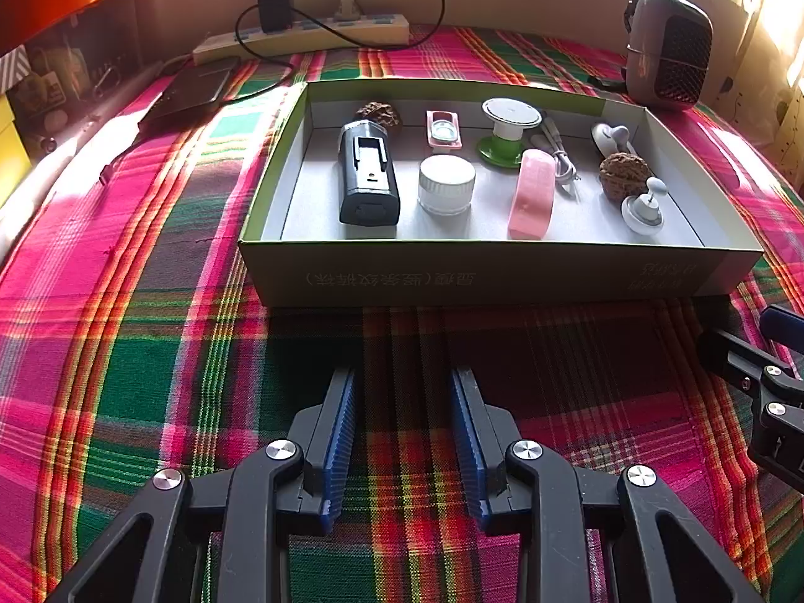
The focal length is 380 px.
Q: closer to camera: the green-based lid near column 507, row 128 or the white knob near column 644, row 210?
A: the white knob
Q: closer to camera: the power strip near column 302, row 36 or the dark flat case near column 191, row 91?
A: the dark flat case
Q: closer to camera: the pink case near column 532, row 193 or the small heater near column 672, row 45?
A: the pink case
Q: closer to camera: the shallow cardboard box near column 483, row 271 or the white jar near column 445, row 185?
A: the shallow cardboard box
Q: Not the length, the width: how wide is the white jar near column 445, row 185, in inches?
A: 1.0 in
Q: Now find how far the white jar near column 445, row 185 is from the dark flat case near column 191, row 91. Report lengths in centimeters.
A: 27.0 cm
